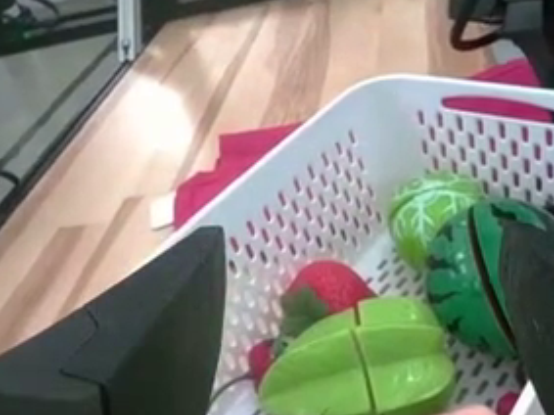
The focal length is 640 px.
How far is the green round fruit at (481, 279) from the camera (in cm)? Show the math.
True size ≈ 6.1 cm
Edges: (456, 337), (516, 201)
Size in pixels = √((516 - 456)² + (337 - 201)²) = 149 px
Distance = focal length × true size / size in pixels = 640 × 6.1 / 149 = 26.2 cm
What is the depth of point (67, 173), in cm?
51.5
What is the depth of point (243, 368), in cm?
28.5
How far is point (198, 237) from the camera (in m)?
0.099
